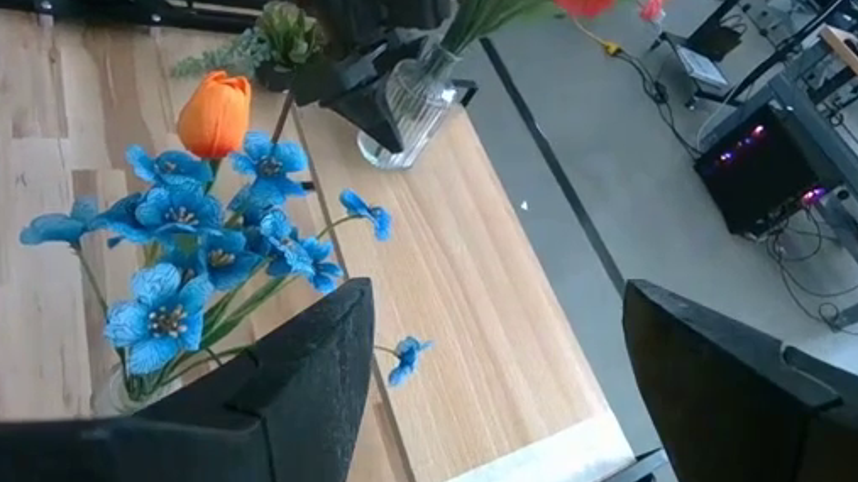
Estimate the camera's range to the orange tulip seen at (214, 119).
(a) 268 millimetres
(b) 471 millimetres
a

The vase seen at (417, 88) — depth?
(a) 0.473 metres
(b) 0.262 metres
a

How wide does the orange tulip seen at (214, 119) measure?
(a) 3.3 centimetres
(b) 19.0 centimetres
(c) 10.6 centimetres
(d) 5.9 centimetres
a

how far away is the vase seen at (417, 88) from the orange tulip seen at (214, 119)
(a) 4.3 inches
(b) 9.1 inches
b

